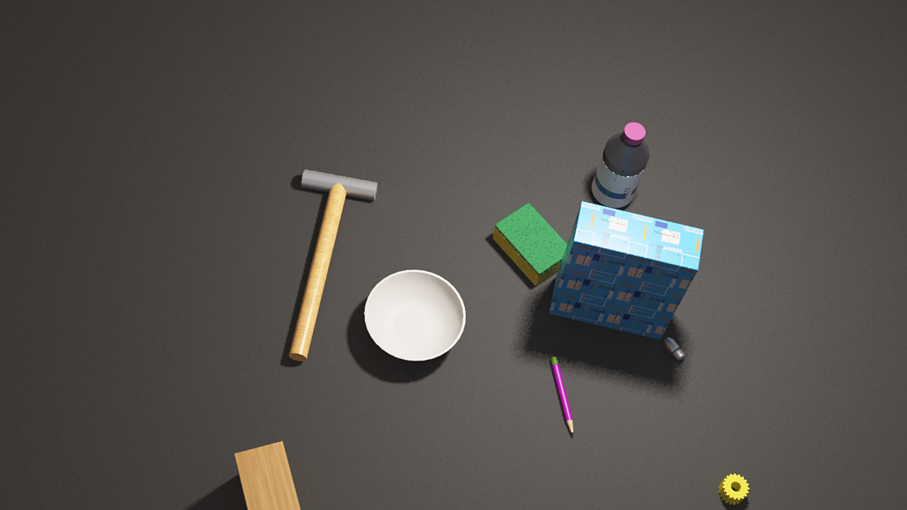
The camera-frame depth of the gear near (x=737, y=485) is one hundred sixty-six centimetres.
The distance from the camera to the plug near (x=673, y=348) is one hundred seventy-five centimetres.
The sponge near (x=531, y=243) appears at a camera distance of one hundred seventy-nine centimetres.
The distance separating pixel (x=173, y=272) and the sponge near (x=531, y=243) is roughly fifty-one centimetres.
